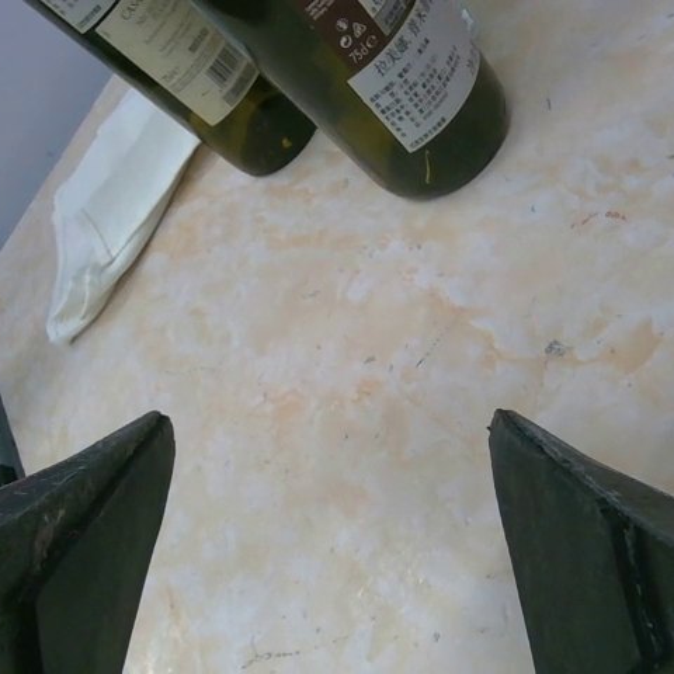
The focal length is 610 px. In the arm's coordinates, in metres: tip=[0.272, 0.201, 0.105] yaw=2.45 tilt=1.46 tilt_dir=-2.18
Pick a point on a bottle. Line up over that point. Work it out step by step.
Bottle: at (152, 38)
Going straight down, the gripper lands at: (495, 514)
Gap right in the image ≈ -0.101 m
Gap up in the image ≈ 0.229 m
Image right, in the arm's axes = (cos(yaw), sin(yaw)) = (cos(2.45), sin(2.45)) = (-0.770, 0.638)
Image up, in the arm's axes = (-sin(yaw), cos(yaw)) = (-0.638, -0.770)
Move = gap right × image right + gap up × image up = -0.101 × (-0.770, 0.638) + 0.229 × (-0.638, -0.770) = (-0.068, -0.241) m
Goal = tip + move = (0.272, 0.201) + (-0.068, -0.241) = (0.204, -0.040) m
Length of the move = √((-0.068)² + (-0.241)²) = 0.250 m
Lined up before the move (within 0.02 m)? 0.250 ≥ 0.02, so no
